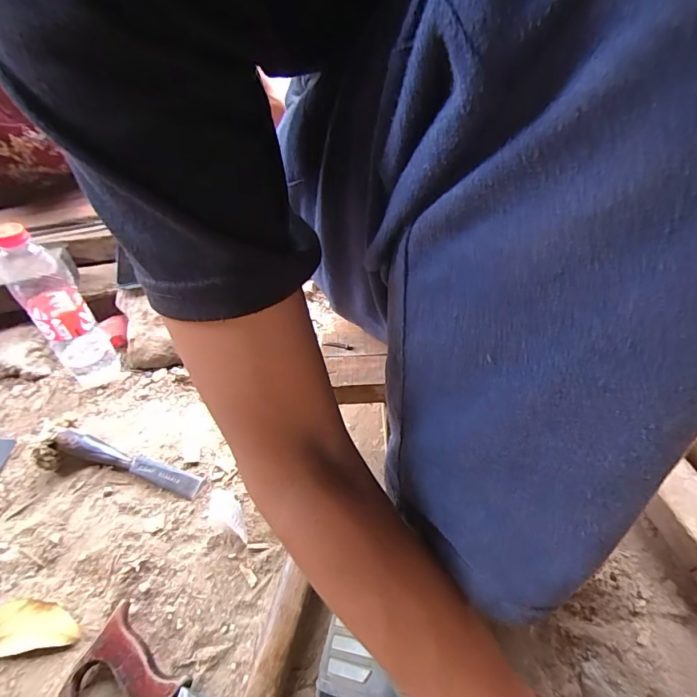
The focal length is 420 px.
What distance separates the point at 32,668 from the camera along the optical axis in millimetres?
370

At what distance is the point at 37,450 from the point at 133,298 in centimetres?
24.2

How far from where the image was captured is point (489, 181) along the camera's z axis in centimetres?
11.4

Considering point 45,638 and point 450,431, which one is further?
point 45,638

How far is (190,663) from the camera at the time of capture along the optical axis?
1.208 feet

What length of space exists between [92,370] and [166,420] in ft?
0.512

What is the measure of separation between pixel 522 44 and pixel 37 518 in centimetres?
58.4

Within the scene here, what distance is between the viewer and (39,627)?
390 millimetres

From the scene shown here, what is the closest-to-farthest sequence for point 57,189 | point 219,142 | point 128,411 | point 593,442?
1. point 593,442
2. point 219,142
3. point 128,411
4. point 57,189

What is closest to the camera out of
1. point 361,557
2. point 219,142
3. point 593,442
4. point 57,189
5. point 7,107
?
point 593,442

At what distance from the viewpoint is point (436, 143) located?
11.8cm

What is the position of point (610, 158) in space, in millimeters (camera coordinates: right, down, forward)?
(58, -41, 93)

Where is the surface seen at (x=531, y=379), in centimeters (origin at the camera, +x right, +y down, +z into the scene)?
(6.1, 1.1, 13.6)

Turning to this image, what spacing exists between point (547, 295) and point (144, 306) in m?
0.617

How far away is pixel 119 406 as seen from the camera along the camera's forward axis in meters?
0.566

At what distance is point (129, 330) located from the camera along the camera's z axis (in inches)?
24.10

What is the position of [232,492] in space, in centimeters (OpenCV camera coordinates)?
(-12.9, 16.4, 46.2)

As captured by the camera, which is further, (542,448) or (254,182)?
(254,182)

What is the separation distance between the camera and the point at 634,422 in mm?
122

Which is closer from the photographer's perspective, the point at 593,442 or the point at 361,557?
the point at 593,442

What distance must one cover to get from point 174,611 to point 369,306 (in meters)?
0.348

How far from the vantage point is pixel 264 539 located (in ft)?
1.414

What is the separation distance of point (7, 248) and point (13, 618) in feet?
1.229
